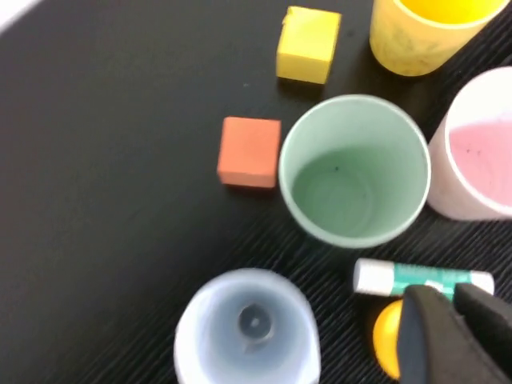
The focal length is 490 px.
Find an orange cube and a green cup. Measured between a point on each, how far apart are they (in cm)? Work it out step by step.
Orange cube: at (250, 150), depth ~ 30.1 cm
Green cup: at (352, 180), depth ~ 33.9 cm
Offset across the image ~ 7.3 cm
Depth offset = 33.9 - 30.1 = 3.8 cm
Straight-line distance = sqrt(offset across the image**2 + depth offset**2) = sqrt(7.3**2 + 3.8**2) = 8.2 cm
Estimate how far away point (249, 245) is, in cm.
33.3
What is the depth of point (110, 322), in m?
0.323
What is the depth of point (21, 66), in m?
0.385
